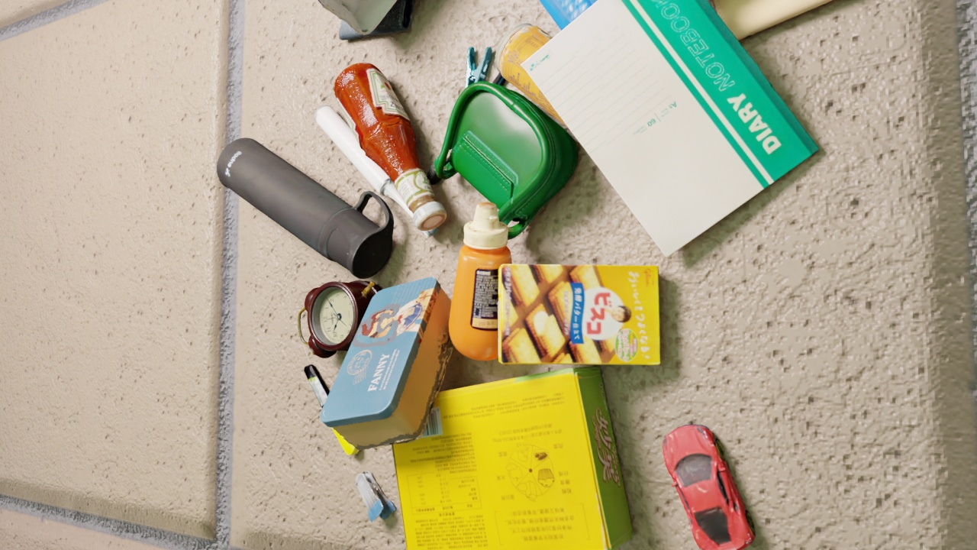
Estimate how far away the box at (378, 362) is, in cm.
67.2
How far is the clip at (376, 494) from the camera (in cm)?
76.2
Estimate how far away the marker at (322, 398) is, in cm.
80.2
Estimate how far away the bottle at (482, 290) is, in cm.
65.7
